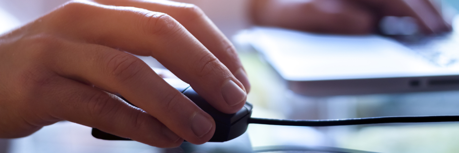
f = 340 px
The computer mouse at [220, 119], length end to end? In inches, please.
4.1 inches

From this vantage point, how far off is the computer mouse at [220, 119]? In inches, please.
8.6 inches

